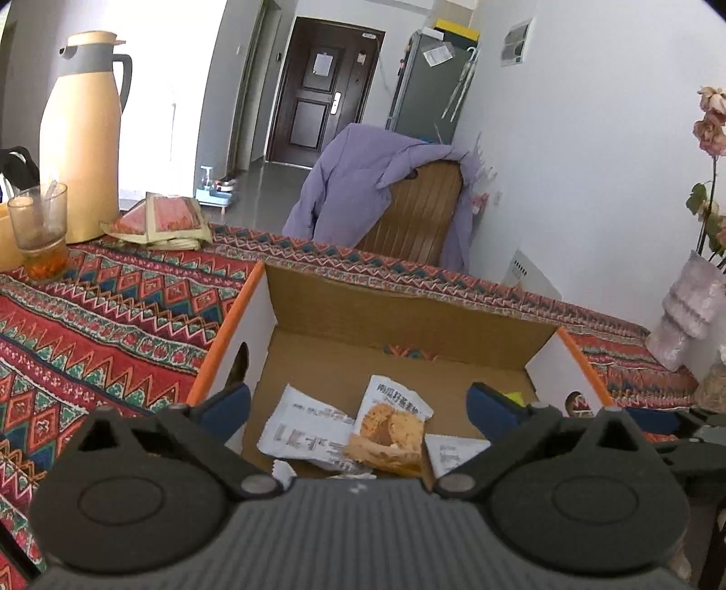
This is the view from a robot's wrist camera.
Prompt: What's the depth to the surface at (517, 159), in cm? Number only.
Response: 153.0

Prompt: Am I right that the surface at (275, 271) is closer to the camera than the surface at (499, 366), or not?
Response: yes

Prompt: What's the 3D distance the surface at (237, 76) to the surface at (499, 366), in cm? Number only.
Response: 324.0

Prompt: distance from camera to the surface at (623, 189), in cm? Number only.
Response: 80.7

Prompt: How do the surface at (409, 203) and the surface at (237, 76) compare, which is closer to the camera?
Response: surface at (409, 203)

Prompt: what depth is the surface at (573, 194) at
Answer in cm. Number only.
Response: 107.5

